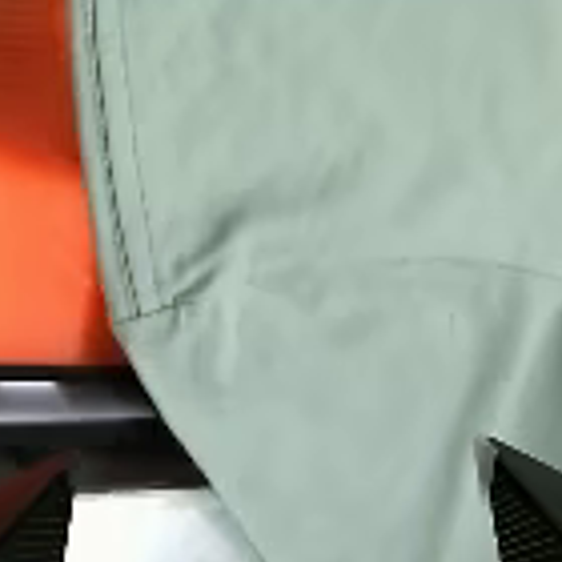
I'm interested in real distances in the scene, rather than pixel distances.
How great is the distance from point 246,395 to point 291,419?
0.064 feet

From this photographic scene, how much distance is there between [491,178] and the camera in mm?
282

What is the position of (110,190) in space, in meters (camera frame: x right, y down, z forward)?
(-0.039, -0.021, 0.223)

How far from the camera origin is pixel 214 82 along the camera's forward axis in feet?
0.747

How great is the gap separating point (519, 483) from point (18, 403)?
6.86 inches

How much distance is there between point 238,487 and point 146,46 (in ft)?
0.406

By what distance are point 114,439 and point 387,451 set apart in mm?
86

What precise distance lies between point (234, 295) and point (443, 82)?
81 mm

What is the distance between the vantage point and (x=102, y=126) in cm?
21.8

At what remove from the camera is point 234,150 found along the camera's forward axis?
0.235m

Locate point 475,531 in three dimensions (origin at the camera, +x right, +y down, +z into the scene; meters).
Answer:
(0.067, 0.087, 0.329)

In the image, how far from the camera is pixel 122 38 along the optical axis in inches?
8.42

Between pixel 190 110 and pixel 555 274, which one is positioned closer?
pixel 190 110

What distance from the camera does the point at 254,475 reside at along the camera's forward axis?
0.272 m

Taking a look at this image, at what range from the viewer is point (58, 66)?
21.4cm

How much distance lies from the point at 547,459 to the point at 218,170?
0.560 ft

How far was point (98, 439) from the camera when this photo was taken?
265mm

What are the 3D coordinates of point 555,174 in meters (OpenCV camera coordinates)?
(0.084, -0.032, 0.296)

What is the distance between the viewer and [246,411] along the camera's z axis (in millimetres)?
261
